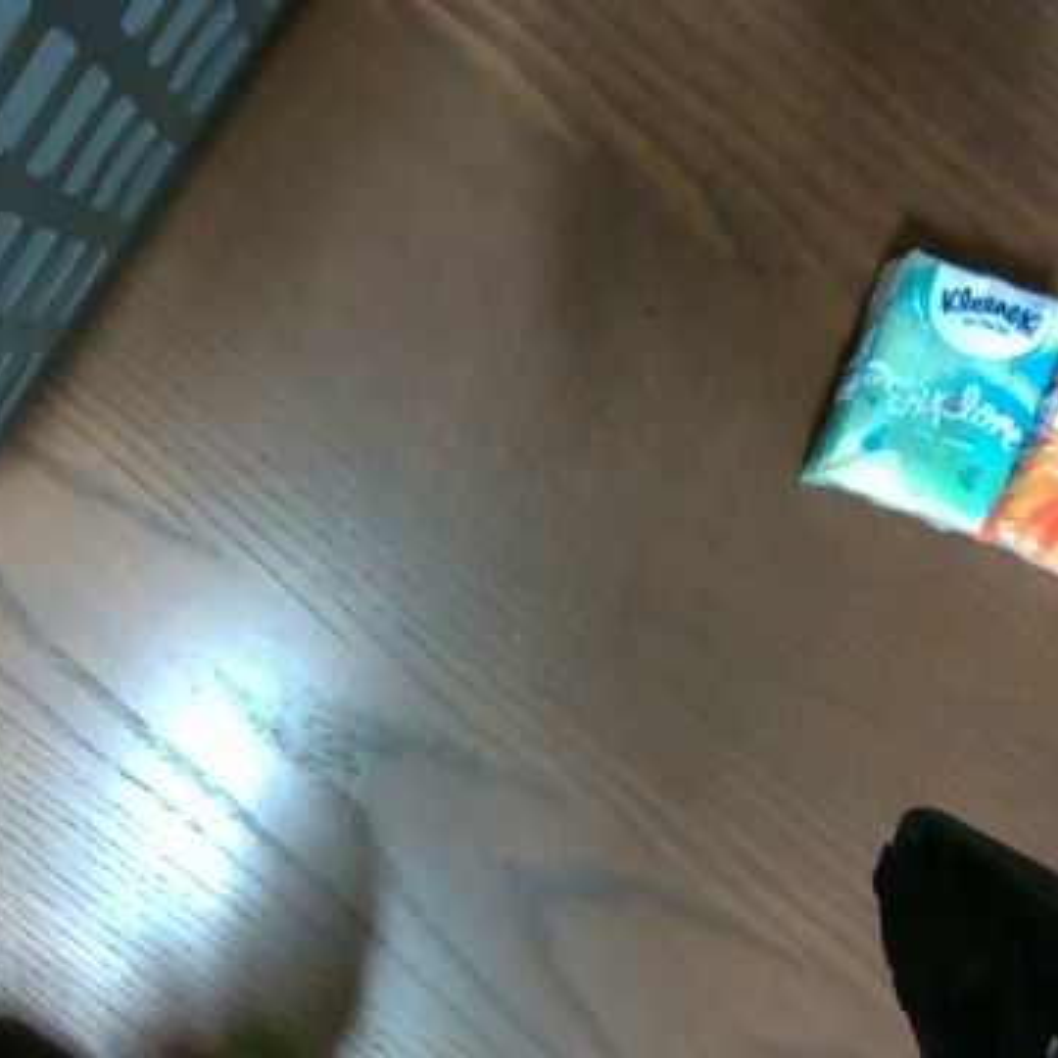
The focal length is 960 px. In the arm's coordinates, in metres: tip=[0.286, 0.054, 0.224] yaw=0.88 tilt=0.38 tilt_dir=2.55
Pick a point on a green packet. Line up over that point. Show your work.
Green packet: at (962, 342)
Going straight down, the gripper lands at: (432, 576)
Error right in the picture ≈ 0.156 m
Error up in the picture ≈ 0.077 m
Picture right, in the arm's axes = (cos(yaw), sin(yaw)) = (cos(0.88), sin(0.88)) = (0.637, 0.771)
Picture up, in the arm's axes = (-sin(yaw), cos(yaw)) = (-0.771, 0.637)
Move = error right × picture right + error up × picture up = 0.156 × (0.637, 0.771) + 0.077 × (-0.771, 0.637) = (0.040, 0.169) m
New position = tip + move = (0.286, 0.054) + (0.040, 0.169) = (0.326, 0.223) m
Length of the move = √(0.040² + 0.169²) = 0.174 m
Lined up already (within 0.02 m)? 0.174 ≥ 0.02, so no
